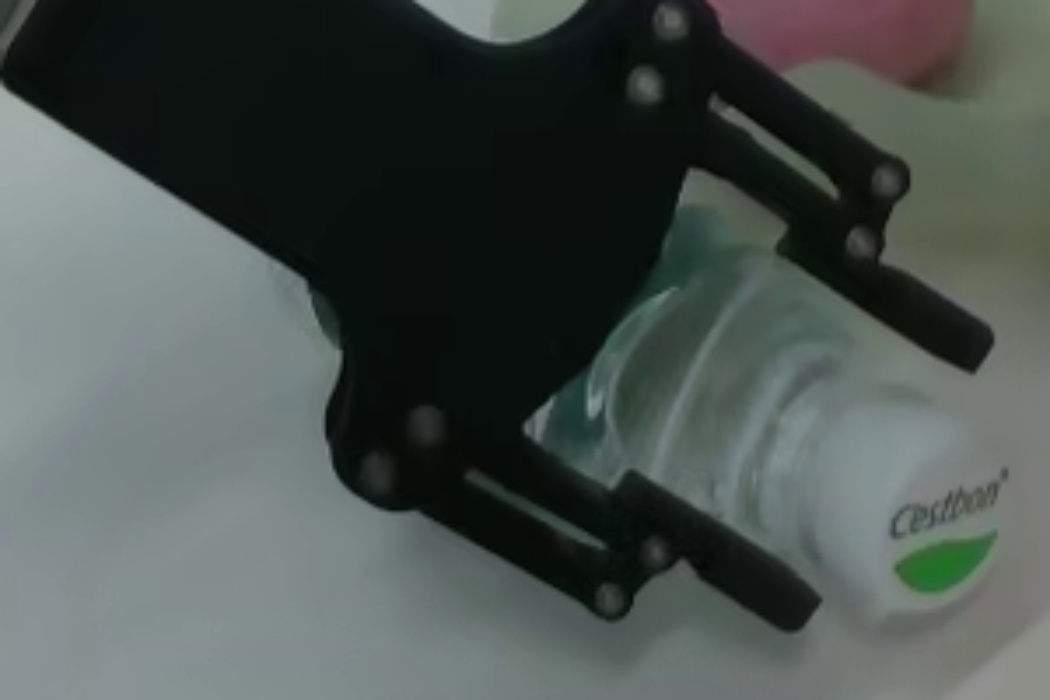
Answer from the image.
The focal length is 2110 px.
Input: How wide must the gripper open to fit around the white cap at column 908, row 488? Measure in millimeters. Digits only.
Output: 33
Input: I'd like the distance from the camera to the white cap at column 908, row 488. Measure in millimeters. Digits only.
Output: 317
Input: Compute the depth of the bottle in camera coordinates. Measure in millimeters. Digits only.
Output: 340
